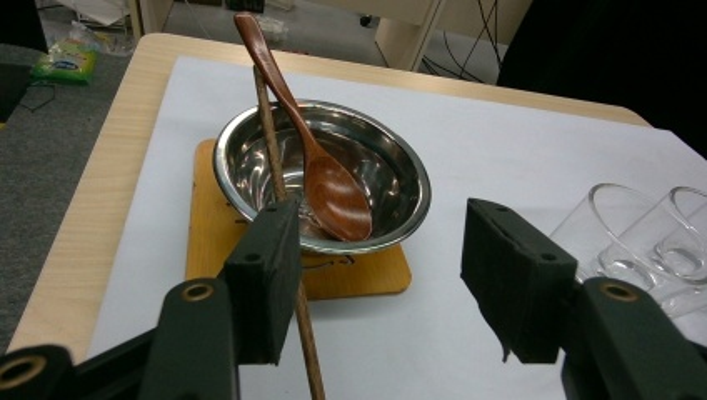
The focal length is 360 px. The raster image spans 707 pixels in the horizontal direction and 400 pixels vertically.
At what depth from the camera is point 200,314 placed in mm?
60

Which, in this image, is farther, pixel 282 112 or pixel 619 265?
pixel 282 112

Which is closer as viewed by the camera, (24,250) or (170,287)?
(170,287)

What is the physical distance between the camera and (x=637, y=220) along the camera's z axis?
246 millimetres

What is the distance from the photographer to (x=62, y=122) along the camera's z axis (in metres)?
1.120

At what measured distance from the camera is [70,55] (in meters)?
1.311

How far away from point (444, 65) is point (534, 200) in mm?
2092

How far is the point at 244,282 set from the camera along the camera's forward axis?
0.227ft

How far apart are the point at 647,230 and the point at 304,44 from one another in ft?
6.522

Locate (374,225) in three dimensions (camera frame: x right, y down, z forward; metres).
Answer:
(0.015, 0.017, 0.252)

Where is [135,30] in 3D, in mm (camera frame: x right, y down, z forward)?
(-873, -686, 1445)

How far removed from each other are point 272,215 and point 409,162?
0.581 ft

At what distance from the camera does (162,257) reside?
21.2 cm

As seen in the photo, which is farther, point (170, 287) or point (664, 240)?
point (664, 240)

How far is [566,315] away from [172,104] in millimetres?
323

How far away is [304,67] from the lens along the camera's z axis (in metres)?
0.445

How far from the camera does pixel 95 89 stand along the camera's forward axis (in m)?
1.264

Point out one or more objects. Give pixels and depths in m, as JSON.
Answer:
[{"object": "wooden spoon", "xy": [320, 172], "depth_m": 0.249}]
